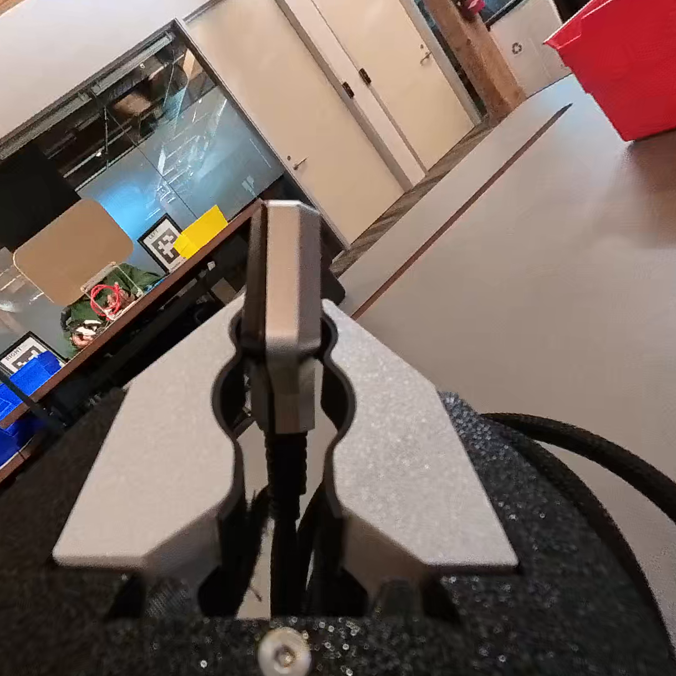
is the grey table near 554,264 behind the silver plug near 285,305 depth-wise yes
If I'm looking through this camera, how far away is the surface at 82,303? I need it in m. 1.67 meters, roughly.
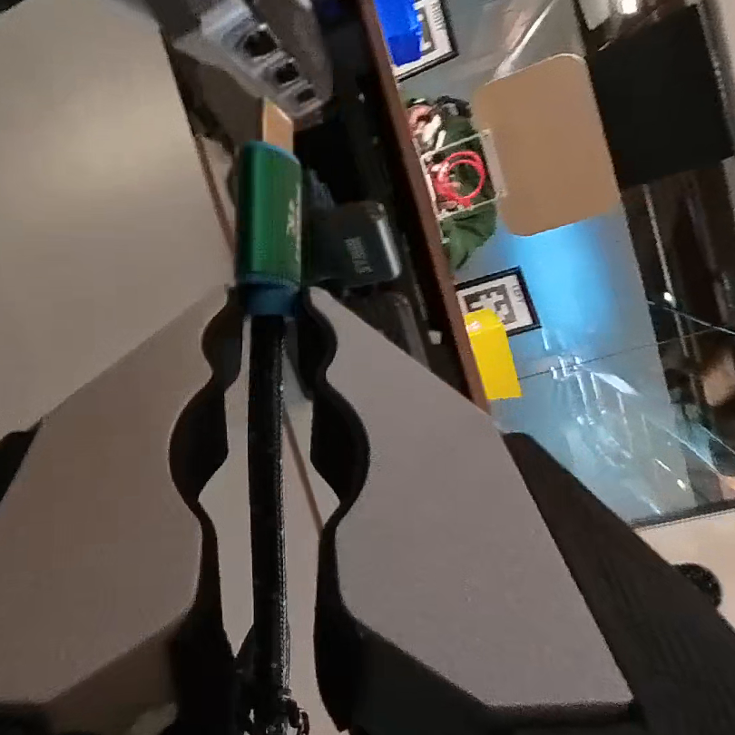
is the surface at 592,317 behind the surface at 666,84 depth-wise yes
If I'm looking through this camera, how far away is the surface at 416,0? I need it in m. 2.51 meters, roughly.
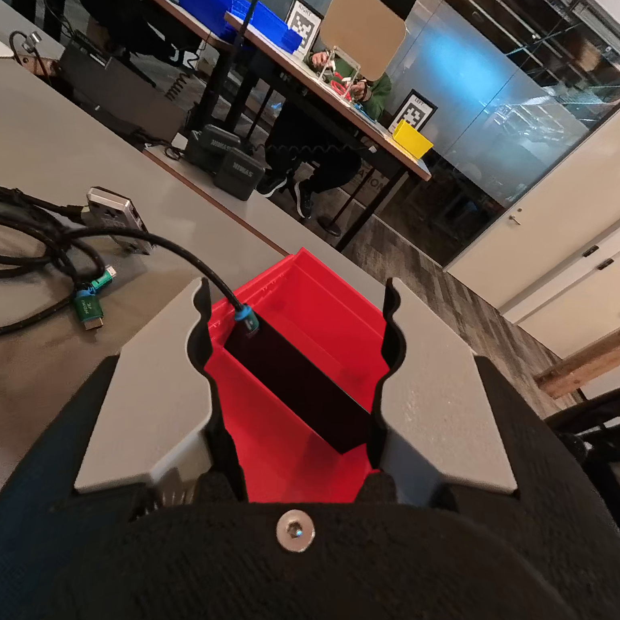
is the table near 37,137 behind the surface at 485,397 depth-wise yes
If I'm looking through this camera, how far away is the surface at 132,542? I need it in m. 0.05 meters, roughly.
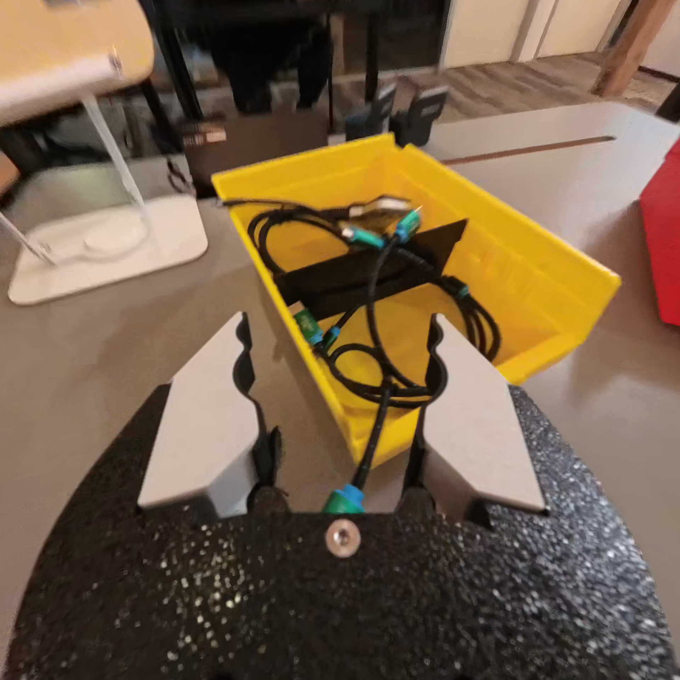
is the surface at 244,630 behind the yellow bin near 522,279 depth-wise no
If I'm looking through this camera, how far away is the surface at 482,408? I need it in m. 0.08 meters, roughly.
